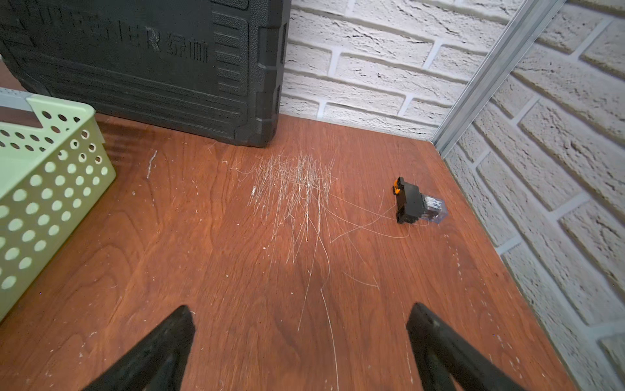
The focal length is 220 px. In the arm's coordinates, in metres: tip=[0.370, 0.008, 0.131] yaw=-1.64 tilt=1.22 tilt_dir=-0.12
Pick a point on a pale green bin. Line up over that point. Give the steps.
Pale green bin: pixel (57, 173)
Where the gripper would land: (284, 364)
Offset right in the image ≈ -0.209 m
Offset up in the image ≈ 0.111 m
Image right, in the arm's axes = (cos(yaw), sin(yaw)) = (cos(-1.64), sin(-1.64)) = (-0.069, -0.998)
Image up, in the arm's axes = (-sin(yaw), cos(yaw)) = (0.998, -0.069)
Move = offset right × image right + offset up × image up = -0.209 × (-0.069, -0.998) + 0.111 × (0.998, -0.069) = (0.125, 0.201) m
Target = tip + move = (0.370, 0.008) + (0.125, 0.201) = (0.495, 0.209) m
Distance to move = √(0.125² + 0.201²) = 0.237 m
Lined up already (within 0.02 m)? 0.237 ≥ 0.02, so no
